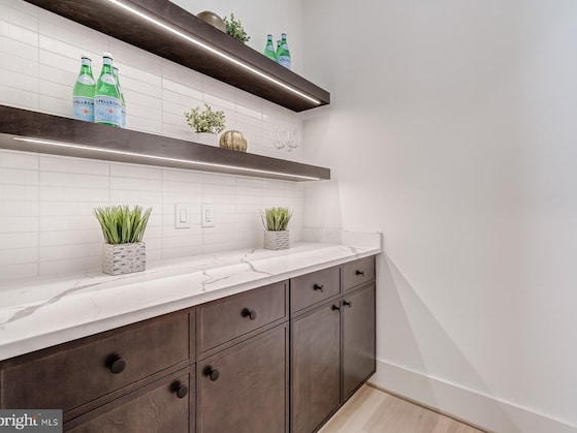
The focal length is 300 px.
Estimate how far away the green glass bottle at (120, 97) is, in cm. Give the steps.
Edge pixels: (116, 67), (124, 127)
Actual size ≈ 22.4 cm
Apparent size = √((124 - 116)² + (127 - 67)²) = 61 px
Depth = focal length · actual size / apparent size = 300 · 22.4 / 61 = 110.2 cm
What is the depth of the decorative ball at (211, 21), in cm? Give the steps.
Edge pixels: (197, 14), (226, 31)
Actual size ≈ 15.9 cm
Apparent size = √((226 - 197)² + (31 - 14)²) = 34 px
Depth = focal length · actual size / apparent size = 300 · 15.9 / 34 = 140.3 cm
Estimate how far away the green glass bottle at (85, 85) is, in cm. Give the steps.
Edge pixels: (85, 55), (82, 120)
Actual size ≈ 22.9 cm
Apparent size = √((85 - 82)² + (120 - 55)²) = 65 px
Depth = focal length · actual size / apparent size = 300 · 22.9 / 65 = 105.7 cm
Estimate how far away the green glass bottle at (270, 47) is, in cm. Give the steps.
Edge pixels: (269, 34), (275, 61)
Actual size ≈ 16.8 cm
Apparent size = √((275 - 269)² + (61 - 34)²) = 28 px
Depth = focal length · actual size / apparent size = 300 · 16.8 / 28 = 180.0 cm
